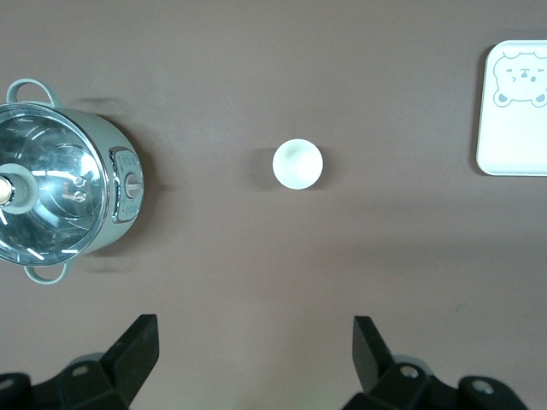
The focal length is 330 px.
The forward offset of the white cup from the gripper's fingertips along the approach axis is 0.36 m.
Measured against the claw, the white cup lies right.
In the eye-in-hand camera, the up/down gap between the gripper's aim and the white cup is 0.11 m up.
